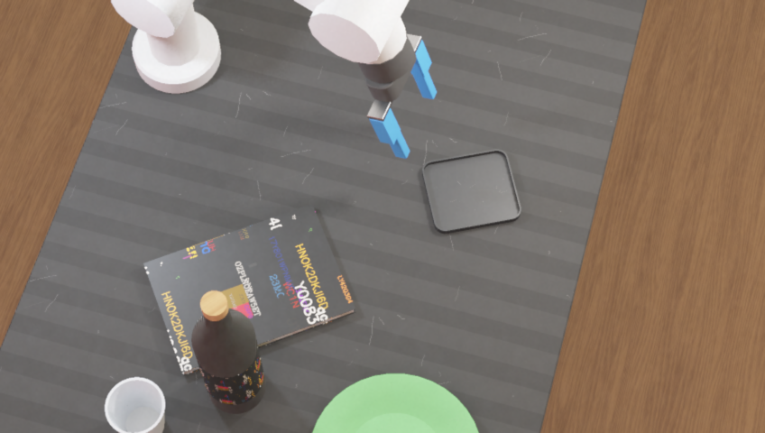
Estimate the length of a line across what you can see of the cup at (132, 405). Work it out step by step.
Actual size ≈ 7.5 cm
Opposite edges: (105, 405), (164, 405)
Size in pixels = 164 − 105 = 59 px
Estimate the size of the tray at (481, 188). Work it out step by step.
Actual size ≈ 12.3 cm
Opposite edges: (427, 199), (514, 183)
Size in pixels = √((514 − 427)² + (199 − 183)²) = 88 px
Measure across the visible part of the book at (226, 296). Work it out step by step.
Actual size ≈ 24.0 cm
Opposite edges: (164, 319), (334, 257)
Size in pixels = √((334 − 164)² + (319 − 257)²) = 181 px
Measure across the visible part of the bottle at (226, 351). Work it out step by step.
Actual size ≈ 7.3 cm
Opposite edges: (197, 362), (256, 342)
Size in pixels = √((256 − 197)² + (362 − 342)²) = 62 px
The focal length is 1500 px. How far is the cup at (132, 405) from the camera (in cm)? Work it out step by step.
Depth = focal length × actual size / size in pixels = 1500 × 7.5 / 59 = 190.7 cm
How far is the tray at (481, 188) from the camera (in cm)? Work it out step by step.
Depth = focal length × actual size / size in pixels = 1500 × 12.3 / 88 = 209.7 cm
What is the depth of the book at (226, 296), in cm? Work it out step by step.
Depth = focal length × actual size / size in pixels = 1500 × 24.0 / 181 = 198.9 cm
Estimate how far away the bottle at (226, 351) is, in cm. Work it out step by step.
Depth = focal length × actual size / size in pixels = 1500 × 7.3 / 62 = 176.6 cm
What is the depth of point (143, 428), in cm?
192.4
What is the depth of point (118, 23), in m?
3.009
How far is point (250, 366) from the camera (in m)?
1.808
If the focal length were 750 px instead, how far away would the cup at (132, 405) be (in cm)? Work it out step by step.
Depth = focal length × actual size / size in pixels = 750 × 7.5 / 59 = 95.3 cm
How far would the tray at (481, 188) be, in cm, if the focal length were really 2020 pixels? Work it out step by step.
Depth = focal length × actual size / size in pixels = 2020 × 12.3 / 88 = 282.3 cm
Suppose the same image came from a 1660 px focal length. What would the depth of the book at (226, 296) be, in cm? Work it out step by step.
Depth = focal length × actual size / size in pixels = 1660 × 24.0 / 181 = 220.1 cm
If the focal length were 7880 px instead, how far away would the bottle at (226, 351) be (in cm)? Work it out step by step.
Depth = focal length × actual size / size in pixels = 7880 × 7.3 / 62 = 927.8 cm
